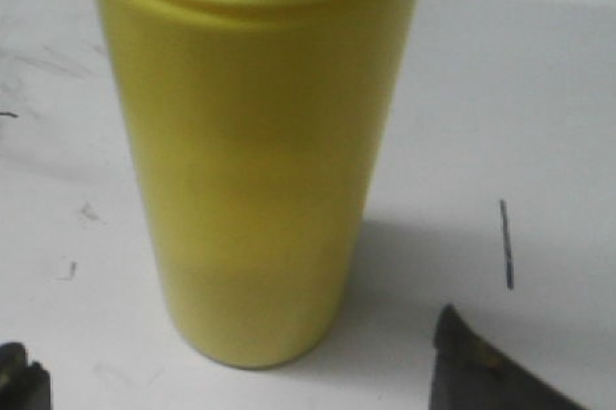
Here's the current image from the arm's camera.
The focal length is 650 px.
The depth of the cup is 10 cm.
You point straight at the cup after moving 0 cm right and 6 cm up.
